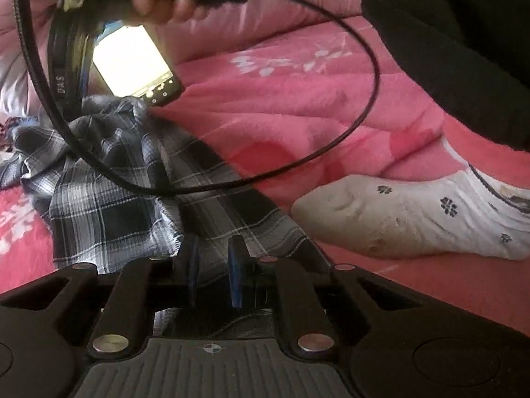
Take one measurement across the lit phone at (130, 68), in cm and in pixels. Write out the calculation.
True size ≈ 6.9 cm
Edges: (105, 85), (159, 50)
Size in the image = sqrt((159 - 105)^2 + (85 - 50)^2) = 64 px
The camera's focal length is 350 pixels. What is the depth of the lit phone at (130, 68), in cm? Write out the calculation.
Depth = focal length * true size / size in the image = 350 * 6.9 / 64 = 37.7 cm
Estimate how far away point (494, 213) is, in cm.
16.9
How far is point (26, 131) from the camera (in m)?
0.286
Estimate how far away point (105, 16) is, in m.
0.219
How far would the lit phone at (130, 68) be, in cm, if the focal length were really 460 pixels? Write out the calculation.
Depth = focal length * true size / size in the image = 460 * 6.9 / 64 = 49.6 cm
